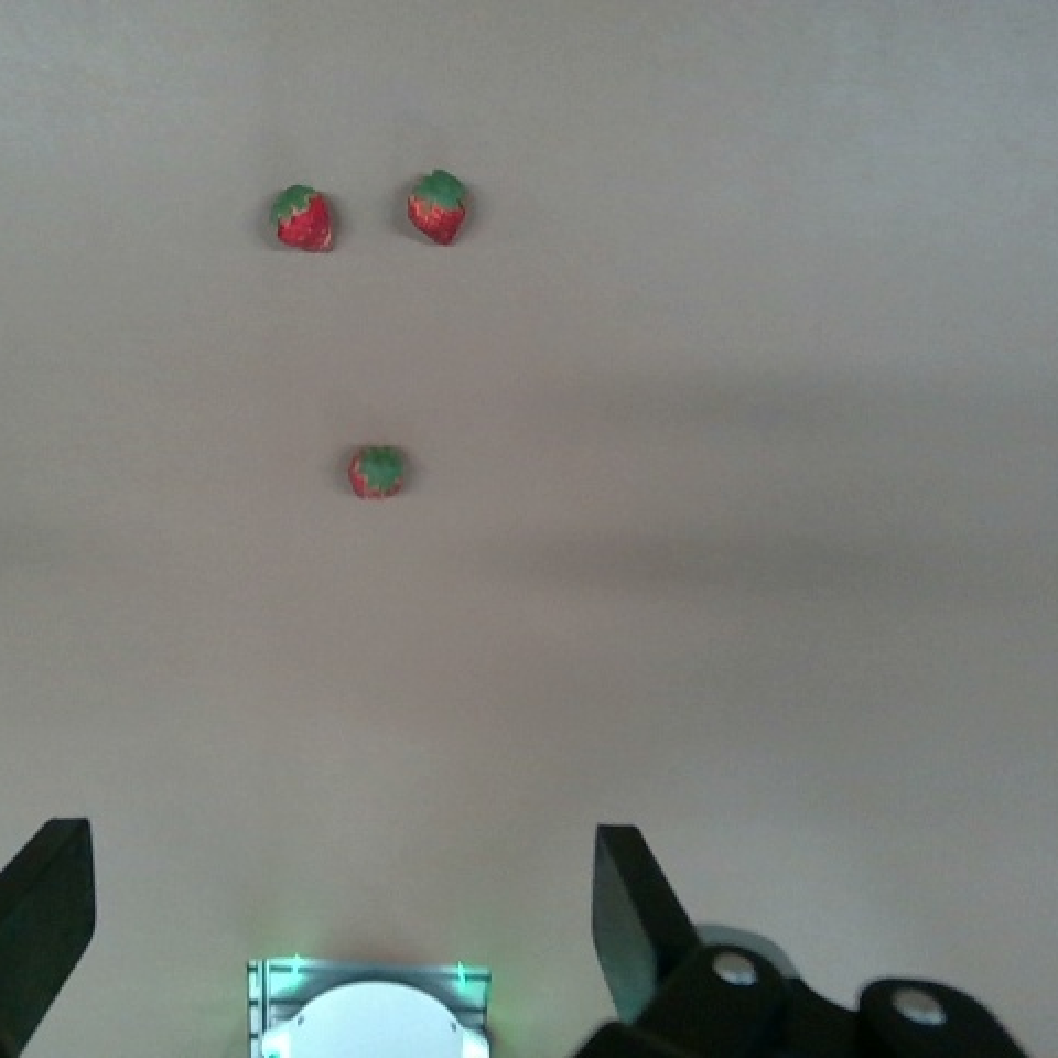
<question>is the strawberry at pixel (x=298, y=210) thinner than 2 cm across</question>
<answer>nope</answer>
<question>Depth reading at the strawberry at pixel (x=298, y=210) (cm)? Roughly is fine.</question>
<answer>approximately 44 cm</answer>
